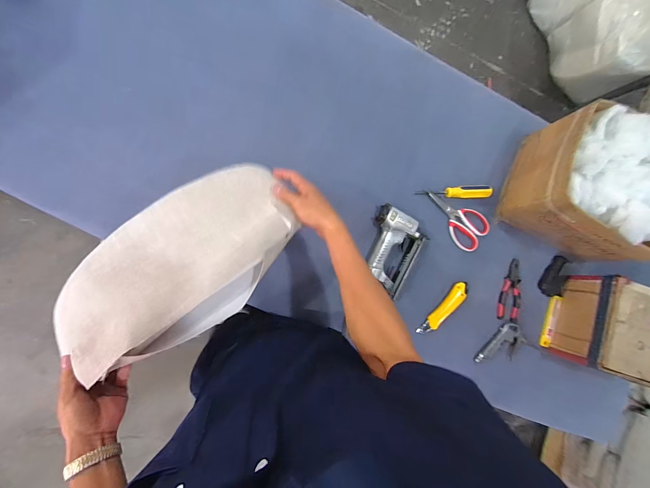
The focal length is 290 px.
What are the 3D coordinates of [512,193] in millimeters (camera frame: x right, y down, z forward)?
(463, -124, 717)

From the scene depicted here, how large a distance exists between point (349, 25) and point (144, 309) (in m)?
0.827

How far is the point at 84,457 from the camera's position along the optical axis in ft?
1.299

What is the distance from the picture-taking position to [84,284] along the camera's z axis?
1.571 feet

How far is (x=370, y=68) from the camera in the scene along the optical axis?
0.798 meters

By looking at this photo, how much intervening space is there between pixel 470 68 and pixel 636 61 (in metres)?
0.701

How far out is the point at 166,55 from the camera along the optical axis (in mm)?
738

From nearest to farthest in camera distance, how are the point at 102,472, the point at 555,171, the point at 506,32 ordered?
the point at 102,472 < the point at 555,171 < the point at 506,32

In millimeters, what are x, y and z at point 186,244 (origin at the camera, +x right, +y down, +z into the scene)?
(-224, 0, 471)

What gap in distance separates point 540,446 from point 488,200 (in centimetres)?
132.5

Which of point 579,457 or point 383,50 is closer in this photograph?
point 383,50

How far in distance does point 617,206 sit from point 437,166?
35.7 centimetres

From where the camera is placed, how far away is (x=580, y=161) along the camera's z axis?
1.907 ft

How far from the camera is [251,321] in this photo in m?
0.619

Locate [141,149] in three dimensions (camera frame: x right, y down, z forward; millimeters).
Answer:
(-454, -234, 720)

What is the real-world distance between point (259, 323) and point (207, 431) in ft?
1.018

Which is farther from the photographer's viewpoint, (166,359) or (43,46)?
(166,359)

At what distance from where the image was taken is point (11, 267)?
1.238 m

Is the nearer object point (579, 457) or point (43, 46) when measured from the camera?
point (43, 46)

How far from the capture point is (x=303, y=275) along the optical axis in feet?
2.203

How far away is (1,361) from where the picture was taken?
4.200ft

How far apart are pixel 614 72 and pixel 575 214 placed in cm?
132.4

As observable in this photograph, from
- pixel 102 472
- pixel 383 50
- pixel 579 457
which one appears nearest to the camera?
pixel 102 472
